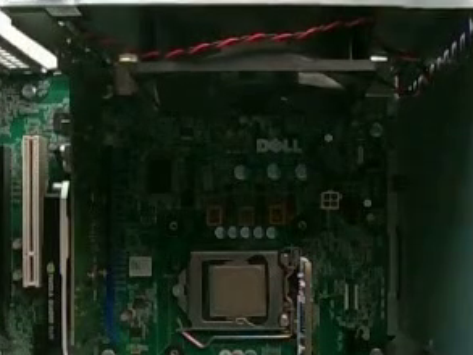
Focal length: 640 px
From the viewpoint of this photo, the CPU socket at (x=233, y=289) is 370mm away.
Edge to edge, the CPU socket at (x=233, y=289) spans 61mm.
